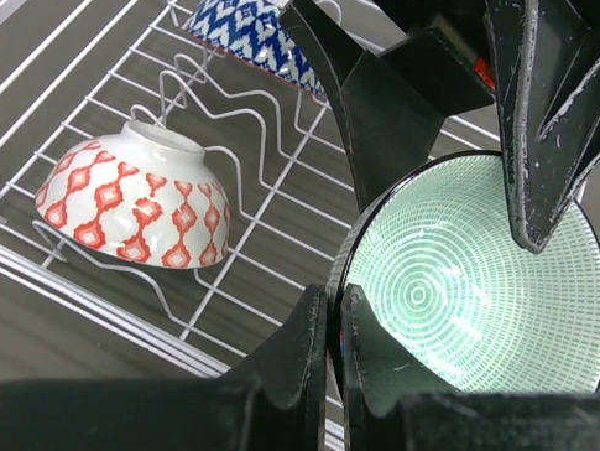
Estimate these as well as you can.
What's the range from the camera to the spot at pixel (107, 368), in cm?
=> I'd estimate 33.9 centimeters.
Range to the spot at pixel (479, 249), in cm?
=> Around 17.6 centimeters.
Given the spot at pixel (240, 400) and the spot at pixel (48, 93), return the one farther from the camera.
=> The spot at pixel (48, 93) is the farther one.
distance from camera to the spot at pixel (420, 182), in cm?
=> Close to 15.0 centimeters.
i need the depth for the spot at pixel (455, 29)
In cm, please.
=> Somewhere near 21.1 centimeters.
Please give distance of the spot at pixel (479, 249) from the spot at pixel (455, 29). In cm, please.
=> The distance is about 10.2 centimeters.
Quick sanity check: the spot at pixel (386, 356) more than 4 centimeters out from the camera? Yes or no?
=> Yes.
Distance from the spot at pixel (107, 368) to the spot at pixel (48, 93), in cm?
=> My estimate is 21.8 centimeters.
